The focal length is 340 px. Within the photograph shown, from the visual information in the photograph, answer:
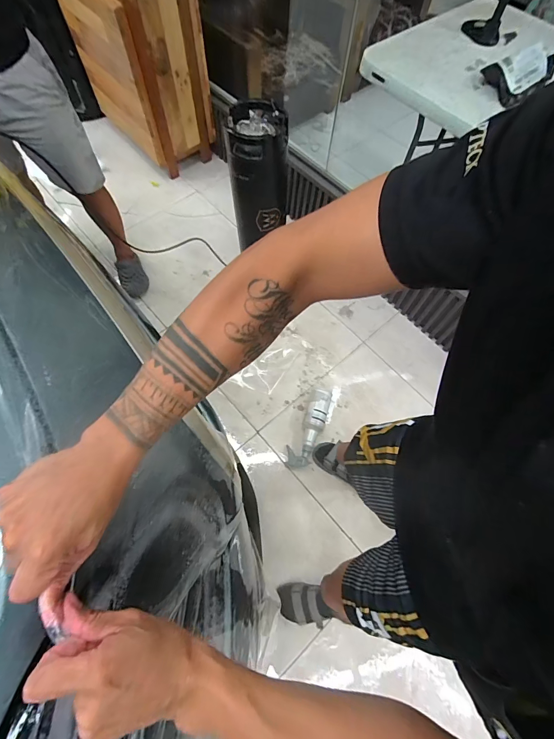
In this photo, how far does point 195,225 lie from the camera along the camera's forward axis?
6.253 ft

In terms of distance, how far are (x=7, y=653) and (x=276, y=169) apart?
1350mm

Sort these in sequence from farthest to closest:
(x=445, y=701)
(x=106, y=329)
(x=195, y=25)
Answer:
(x=195, y=25)
(x=445, y=701)
(x=106, y=329)

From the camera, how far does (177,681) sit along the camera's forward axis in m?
0.254

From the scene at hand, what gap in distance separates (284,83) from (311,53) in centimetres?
24.0

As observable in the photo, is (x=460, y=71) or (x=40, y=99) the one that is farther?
(x=460, y=71)

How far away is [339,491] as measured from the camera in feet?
4.233

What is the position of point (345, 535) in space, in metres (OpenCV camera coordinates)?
(0.246, 0.595, 1.226)

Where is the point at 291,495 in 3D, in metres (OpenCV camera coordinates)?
(0.053, 0.464, 1.267)

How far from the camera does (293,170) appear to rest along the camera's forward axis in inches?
63.70

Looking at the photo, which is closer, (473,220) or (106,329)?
(473,220)

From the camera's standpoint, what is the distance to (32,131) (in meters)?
1.019

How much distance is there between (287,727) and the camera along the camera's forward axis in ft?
0.782

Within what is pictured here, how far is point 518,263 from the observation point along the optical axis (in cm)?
17.9

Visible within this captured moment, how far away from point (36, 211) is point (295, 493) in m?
1.109

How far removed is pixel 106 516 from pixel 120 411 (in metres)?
0.081

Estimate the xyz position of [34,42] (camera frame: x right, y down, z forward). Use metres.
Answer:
(-0.646, -0.869, 0.912)

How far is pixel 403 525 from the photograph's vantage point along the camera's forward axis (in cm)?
51.9

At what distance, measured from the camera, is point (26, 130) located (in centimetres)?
101.7

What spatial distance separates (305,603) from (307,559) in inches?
5.13

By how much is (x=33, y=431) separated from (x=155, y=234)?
1.782 metres

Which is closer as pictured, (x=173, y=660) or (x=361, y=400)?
(x=173, y=660)

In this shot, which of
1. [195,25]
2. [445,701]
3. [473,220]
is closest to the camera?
[473,220]
